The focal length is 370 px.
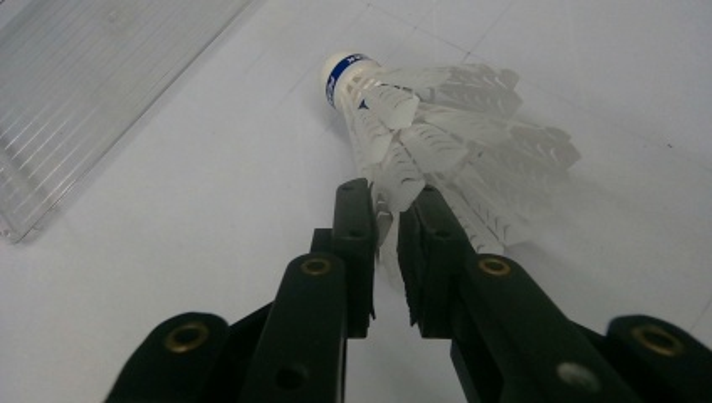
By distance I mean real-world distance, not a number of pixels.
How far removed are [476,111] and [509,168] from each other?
0.02 meters

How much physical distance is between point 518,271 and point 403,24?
14.8 cm

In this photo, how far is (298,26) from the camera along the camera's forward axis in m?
0.19

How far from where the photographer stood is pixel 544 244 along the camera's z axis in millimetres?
132

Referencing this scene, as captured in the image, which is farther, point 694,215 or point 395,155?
point 694,215

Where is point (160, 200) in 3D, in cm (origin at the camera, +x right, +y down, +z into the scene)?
(-9.5, 0.0, 17.8)

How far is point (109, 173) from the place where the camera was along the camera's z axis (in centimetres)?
19.0

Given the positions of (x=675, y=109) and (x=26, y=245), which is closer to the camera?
(x=675, y=109)

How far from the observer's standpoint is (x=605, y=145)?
140 mm

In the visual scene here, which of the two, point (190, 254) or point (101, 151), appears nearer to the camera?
point (190, 254)

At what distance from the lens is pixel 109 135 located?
0.20 m

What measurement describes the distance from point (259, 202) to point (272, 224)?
0.01 metres

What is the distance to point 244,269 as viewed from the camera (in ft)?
0.52

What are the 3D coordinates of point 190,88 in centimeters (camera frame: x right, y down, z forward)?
(-8.9, -6.1, 19.6)

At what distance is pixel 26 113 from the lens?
217 millimetres

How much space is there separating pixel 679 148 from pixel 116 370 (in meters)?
0.24

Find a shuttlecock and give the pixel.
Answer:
(435,135)

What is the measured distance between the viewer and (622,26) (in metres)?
0.15
